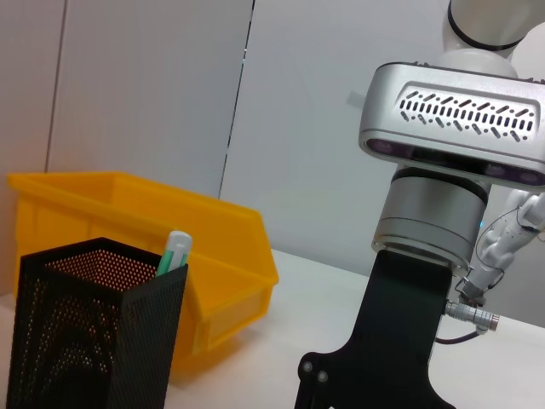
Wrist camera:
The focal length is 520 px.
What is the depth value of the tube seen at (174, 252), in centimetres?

33.0

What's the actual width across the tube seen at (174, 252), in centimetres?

1.5

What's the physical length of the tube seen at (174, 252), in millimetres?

26

